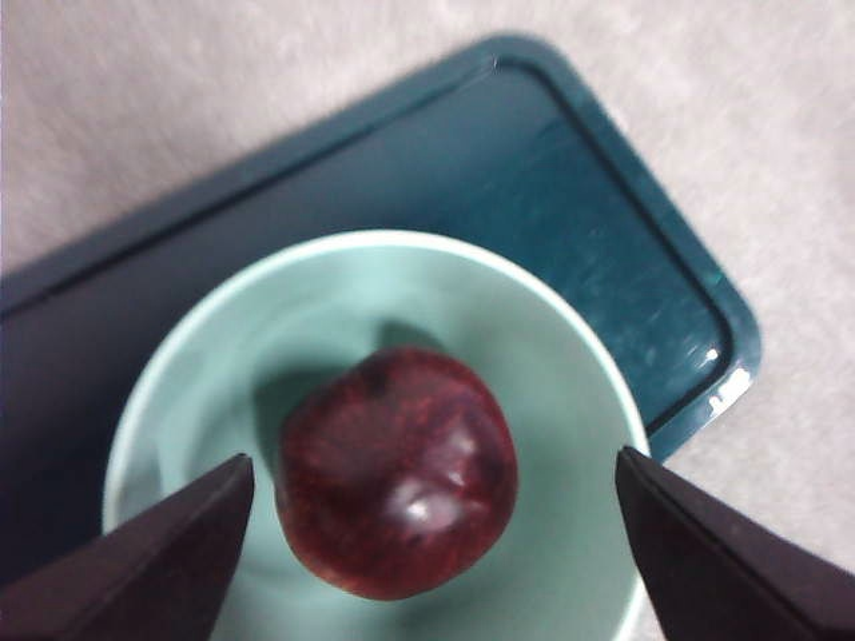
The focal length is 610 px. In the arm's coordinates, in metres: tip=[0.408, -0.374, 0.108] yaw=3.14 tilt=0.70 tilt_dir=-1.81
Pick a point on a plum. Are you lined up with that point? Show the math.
Plum: pixel (397, 473)
Spot straight below the gripper: (429, 472)
Gap right in the picture ≈ -0.007 m
Gap up in the picture ≈ 0.000 m
Picture right, in the arm's axes = (cos(yaw), sin(yaw)) = (cos(3.14), sin(3.14)) = (-1.000, 0.002)
Picture up, in the arm's axes = (-sin(yaw), cos(yaw)) = (-0.002, -1.000)
Move = gap right · picture right + gap up · picture up = -0.007 · (-1.000, 0.002) + 0.000 · (-0.002, -1.000) = (0.007, 0.000) m
New position = tip + move = (0.408, -0.374) + (0.007, 0.000) = (0.415, -0.374) m
Distance to move = √(0.007² + 0.000²) = 0.007 m
Lined up (within 0.02 m)? 0.007 < 0.02, so yes
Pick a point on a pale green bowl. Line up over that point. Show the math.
Pale green bowl: pixel (561, 387)
Spot straight below the gripper: (429, 472)
Gap right in the picture ≈ 0.039 m
Gap up in the picture ≈ 0.024 m
Picture right, in the arm's axes = (cos(yaw), sin(yaw)) = (cos(3.14), sin(3.14)) = (-1.000, 0.002)
Picture up, in the arm's axes = (-sin(yaw), cos(yaw)) = (-0.002, -1.000)
Move = gap right · picture right + gap up · picture up = 0.039 · (-1.000, 0.002) + 0.024 · (-0.002, -1.000) = (-0.039, -0.024) m
New position = tip + move = (0.408, -0.374) + (-0.039, -0.024) = (0.369, -0.398) m
Distance to move = √((-0.039)² + (-0.024)²) = 0.046 m
Lined up already (within 0.02 m)? 0.046 ≥ 0.02, so no
